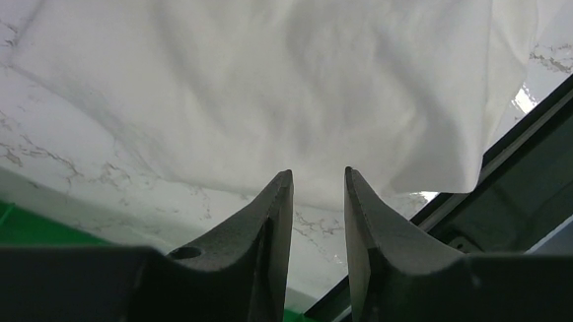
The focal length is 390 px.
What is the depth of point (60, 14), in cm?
20.5
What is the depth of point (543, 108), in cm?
32.4
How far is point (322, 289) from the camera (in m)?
0.368
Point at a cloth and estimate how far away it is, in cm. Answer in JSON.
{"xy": [249, 34], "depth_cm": 23.5}
